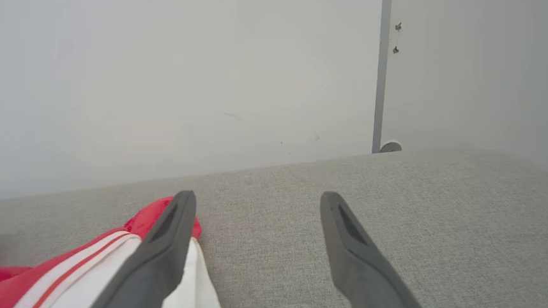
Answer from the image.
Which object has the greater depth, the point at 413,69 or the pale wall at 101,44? It's the point at 413,69.
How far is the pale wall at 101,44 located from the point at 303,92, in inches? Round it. Estimated: 12 inches.
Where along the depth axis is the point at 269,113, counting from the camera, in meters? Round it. Its depth is about 0.50 meters.
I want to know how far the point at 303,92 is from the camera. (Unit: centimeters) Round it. It's roughly 49 centimeters from the lens.
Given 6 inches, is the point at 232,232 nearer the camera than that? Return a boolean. False
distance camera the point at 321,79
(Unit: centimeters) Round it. The depth is 48 centimeters.
